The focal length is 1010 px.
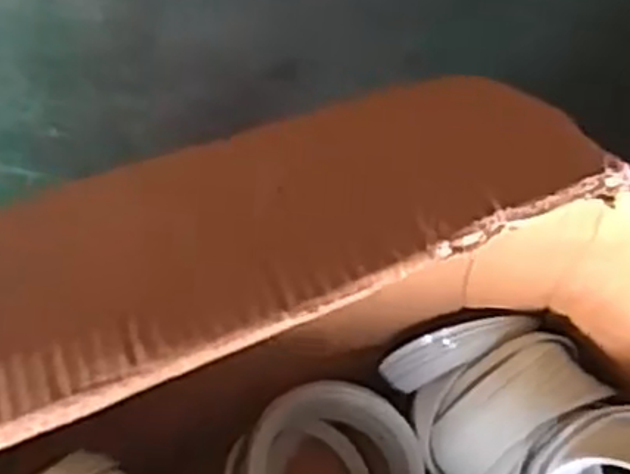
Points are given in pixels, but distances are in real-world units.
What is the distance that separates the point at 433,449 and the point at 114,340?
0.925 ft

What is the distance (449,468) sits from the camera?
633mm

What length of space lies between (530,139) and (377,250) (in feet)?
0.318

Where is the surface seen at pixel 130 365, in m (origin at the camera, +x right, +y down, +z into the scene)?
(-0.071, 0.052, 0.417)

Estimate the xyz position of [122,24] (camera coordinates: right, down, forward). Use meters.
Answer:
(-0.206, -0.234, 1.192)

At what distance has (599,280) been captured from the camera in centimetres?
53.2

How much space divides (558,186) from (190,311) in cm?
16.1

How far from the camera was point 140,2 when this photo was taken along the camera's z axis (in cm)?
119.6

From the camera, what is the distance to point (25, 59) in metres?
1.206

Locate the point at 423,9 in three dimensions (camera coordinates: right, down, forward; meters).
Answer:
(0.123, -0.253, 1.136)

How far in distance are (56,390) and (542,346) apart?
0.315 m

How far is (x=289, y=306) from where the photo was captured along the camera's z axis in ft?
1.367

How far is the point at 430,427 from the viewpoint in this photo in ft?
2.109

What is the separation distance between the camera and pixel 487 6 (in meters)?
1.127

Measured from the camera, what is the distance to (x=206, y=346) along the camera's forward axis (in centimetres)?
41.6

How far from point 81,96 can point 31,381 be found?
80.4cm

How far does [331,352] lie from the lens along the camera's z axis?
67.8cm
